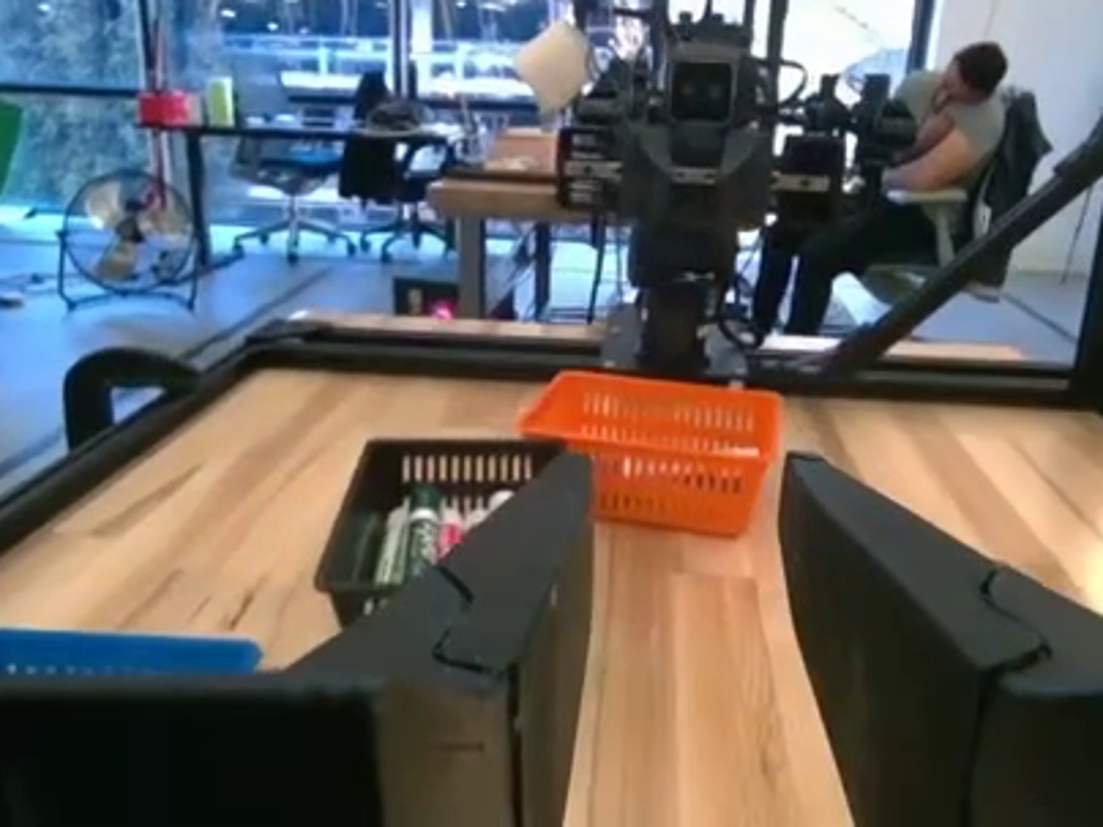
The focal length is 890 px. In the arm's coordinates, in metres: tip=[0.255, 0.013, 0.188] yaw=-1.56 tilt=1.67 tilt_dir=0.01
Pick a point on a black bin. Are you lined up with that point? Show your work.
Black bin: at (462, 468)
Where the gripper would land if lowered vertically: below the picture
Offset right in the picture ≈ -0.096 m
Offset up in the picture ≈ 0.370 m
Picture right, in the arm's axes = (cos(yaw), sin(yaw)) = (cos(-1.56), sin(-1.56)) = (0.011, -1.000)
Picture up, in the arm's axes = (-sin(yaw), cos(yaw)) = (1.000, 0.011)
Move = offset right * picture right + offset up * picture up = -0.096 * (0.011, -1.000) + 0.370 * (1.000, 0.011) = (0.369, 0.100) m
New position = tip + move = (0.255, 0.013) + (0.369, 0.100) = (0.624, 0.113) m
Length of the move = sqrt(0.369^2 + 0.100^2) = 0.382 m
Lined up (within 0.02 m)? 0.382 >= 0.02, so no
